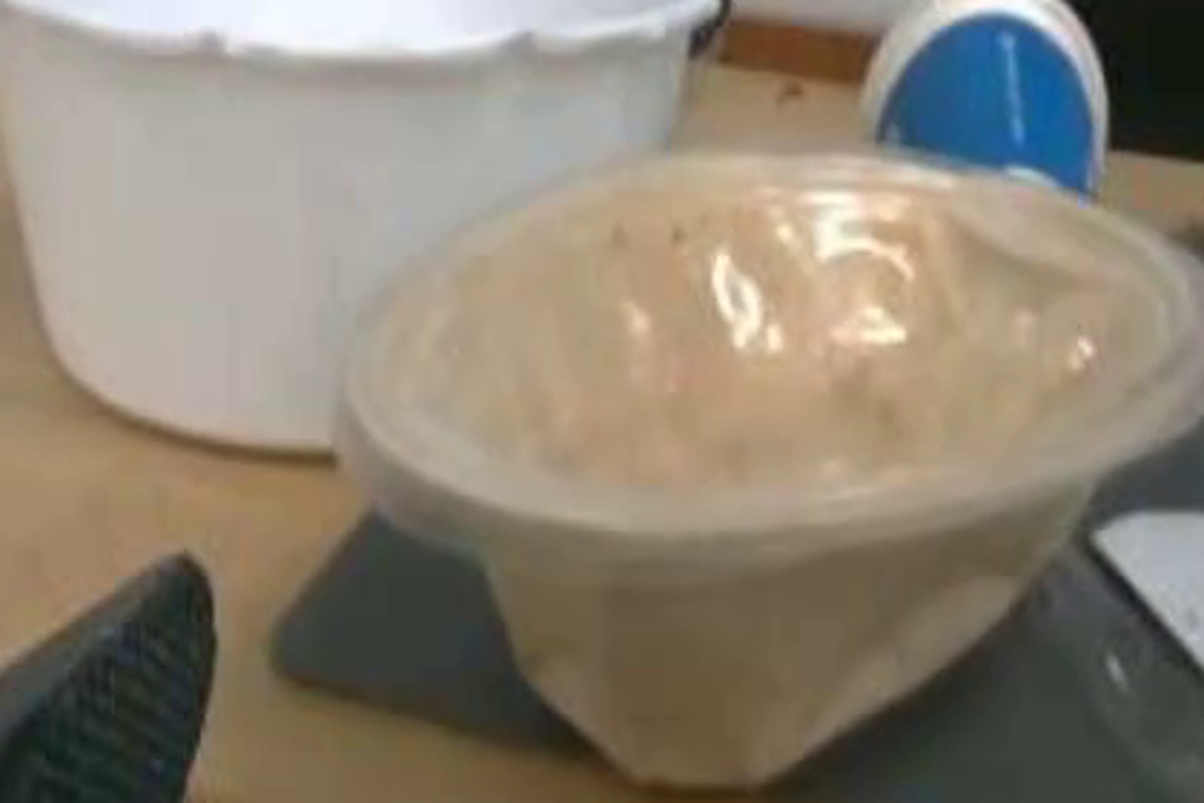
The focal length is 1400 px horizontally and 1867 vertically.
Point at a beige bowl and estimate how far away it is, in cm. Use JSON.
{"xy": [755, 425], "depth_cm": 33.8}
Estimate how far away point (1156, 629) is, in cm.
33.6
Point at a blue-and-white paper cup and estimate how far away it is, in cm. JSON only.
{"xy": [984, 75], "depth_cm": 46.1}
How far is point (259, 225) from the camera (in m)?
0.348
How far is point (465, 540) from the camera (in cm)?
21.9
